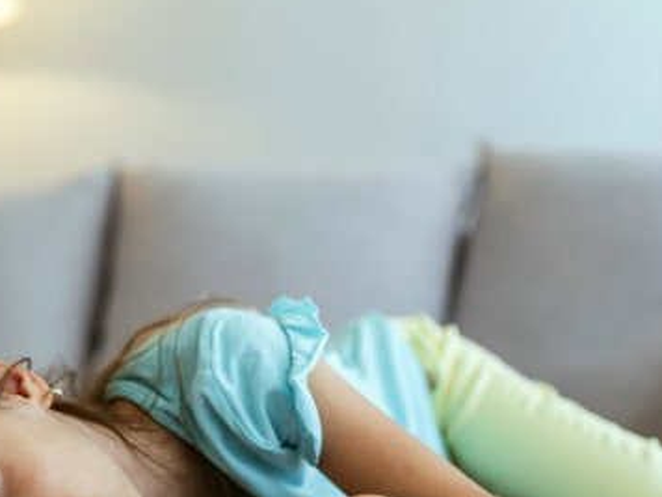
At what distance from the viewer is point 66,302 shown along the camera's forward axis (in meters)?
2.27

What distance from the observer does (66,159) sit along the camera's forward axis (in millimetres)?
2947

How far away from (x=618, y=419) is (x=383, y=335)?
1.21 ft

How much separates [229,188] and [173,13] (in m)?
0.77

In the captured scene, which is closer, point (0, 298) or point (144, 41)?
point (0, 298)

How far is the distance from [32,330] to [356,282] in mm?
562

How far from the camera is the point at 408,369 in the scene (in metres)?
1.63

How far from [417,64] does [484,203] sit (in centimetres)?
65

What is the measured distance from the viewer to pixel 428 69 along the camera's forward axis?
2781 millimetres

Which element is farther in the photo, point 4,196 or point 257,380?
point 4,196

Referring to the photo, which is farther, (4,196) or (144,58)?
(144,58)

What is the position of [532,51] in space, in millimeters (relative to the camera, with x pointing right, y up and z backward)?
(412, 404, -2743)

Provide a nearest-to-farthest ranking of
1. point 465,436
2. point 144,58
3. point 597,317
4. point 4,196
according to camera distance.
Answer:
point 465,436 < point 597,317 < point 4,196 < point 144,58

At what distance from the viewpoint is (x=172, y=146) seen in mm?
2900

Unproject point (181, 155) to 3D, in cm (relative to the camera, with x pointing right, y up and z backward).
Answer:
(-33, 21, -290)

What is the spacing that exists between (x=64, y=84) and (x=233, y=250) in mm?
973

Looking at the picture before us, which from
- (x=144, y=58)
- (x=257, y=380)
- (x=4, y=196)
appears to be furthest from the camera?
(x=144, y=58)

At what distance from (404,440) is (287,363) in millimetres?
135

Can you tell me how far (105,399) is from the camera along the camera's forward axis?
1356 mm

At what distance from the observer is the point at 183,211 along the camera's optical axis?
2259mm

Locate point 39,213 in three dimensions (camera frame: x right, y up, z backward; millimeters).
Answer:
(-523, 64, -2332)

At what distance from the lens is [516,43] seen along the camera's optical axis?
9.02 ft

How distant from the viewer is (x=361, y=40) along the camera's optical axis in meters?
2.81
